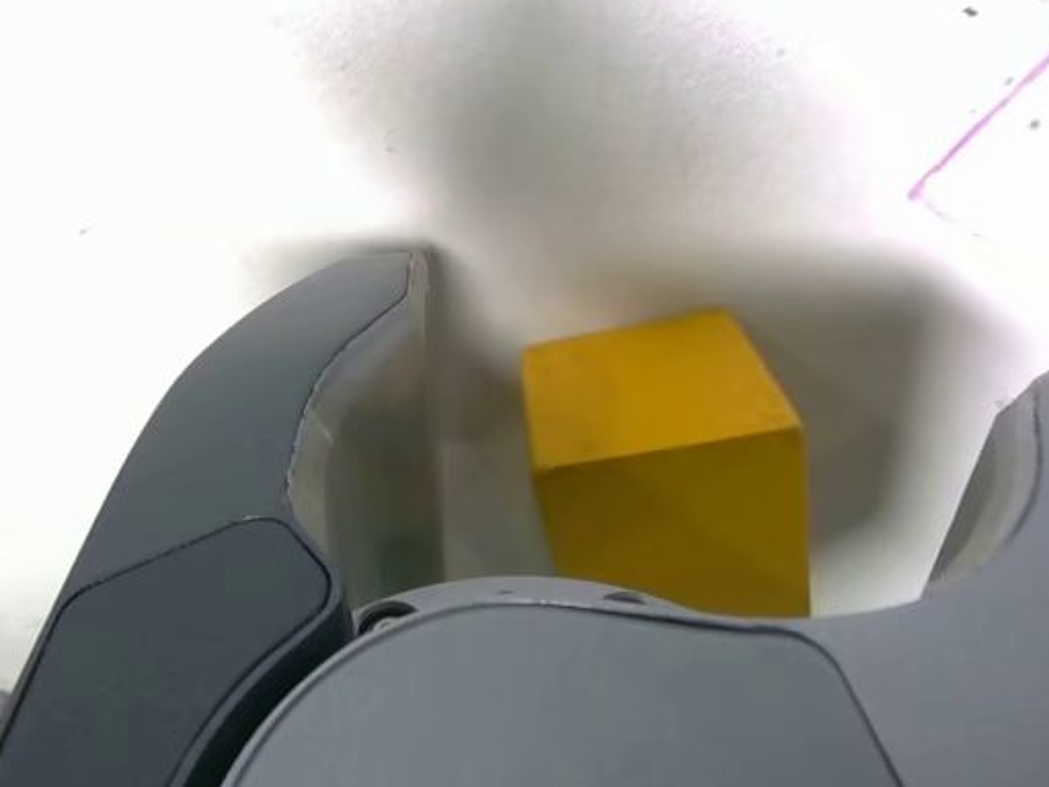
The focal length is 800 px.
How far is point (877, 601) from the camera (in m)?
0.177
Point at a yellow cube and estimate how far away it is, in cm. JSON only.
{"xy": [668, 461], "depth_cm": 11.6}
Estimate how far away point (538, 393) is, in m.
0.137
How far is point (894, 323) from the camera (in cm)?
14.7
